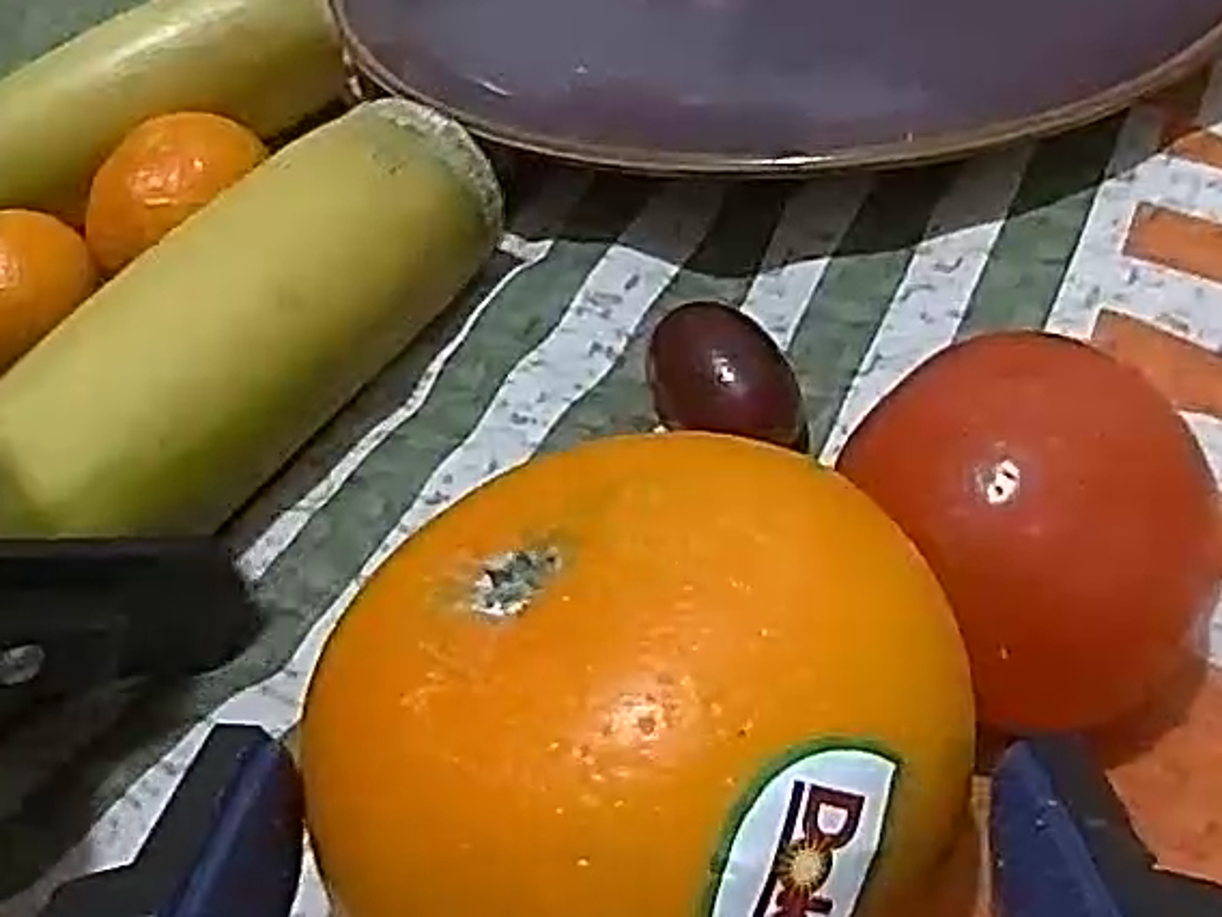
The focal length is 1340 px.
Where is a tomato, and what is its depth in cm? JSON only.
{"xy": [1053, 487], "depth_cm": 13.2}
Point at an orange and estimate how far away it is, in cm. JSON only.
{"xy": [633, 750], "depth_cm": 10.1}
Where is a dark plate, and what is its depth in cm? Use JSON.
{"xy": [788, 1], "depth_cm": 25.2}
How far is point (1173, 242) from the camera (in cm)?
19.4
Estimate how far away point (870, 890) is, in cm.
10.5
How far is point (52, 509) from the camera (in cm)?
16.3
